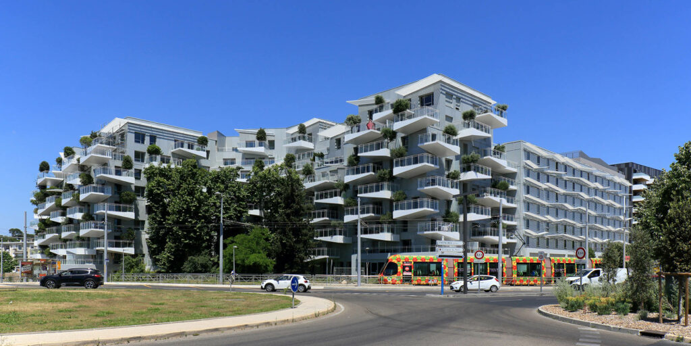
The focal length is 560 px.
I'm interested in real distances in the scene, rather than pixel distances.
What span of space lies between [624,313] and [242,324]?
13.7 m

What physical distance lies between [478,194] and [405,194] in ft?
33.3

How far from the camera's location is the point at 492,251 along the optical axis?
68.1 metres

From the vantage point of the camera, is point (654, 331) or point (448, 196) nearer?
point (654, 331)

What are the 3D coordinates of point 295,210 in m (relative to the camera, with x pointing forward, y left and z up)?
(67.19, 5.96, -4.50)

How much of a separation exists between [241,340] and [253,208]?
64268 millimetres

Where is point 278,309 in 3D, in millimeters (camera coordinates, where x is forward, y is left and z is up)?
(24031, 2886, -5844)

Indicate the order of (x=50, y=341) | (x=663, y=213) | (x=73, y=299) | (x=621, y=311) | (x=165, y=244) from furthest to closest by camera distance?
(x=165, y=244)
(x=663, y=213)
(x=73, y=299)
(x=621, y=311)
(x=50, y=341)

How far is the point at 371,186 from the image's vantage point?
6825cm

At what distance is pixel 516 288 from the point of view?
170 ft

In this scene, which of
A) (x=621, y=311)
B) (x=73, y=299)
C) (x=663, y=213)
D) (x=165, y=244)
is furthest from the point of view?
(x=165, y=244)

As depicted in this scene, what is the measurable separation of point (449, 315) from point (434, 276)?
3343 centimetres

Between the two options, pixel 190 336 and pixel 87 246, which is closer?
pixel 190 336

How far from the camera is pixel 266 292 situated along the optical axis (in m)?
39.8

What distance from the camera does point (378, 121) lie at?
7019 cm

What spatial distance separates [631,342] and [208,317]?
13.5 m

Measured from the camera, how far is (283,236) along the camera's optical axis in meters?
65.9

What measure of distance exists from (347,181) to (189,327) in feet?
174

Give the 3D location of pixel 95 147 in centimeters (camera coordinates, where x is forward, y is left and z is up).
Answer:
(7756, 3468, 351)

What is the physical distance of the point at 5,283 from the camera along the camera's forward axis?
67000mm

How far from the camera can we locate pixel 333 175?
7519cm

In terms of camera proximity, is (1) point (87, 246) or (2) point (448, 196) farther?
(1) point (87, 246)

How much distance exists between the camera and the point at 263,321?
1902 centimetres
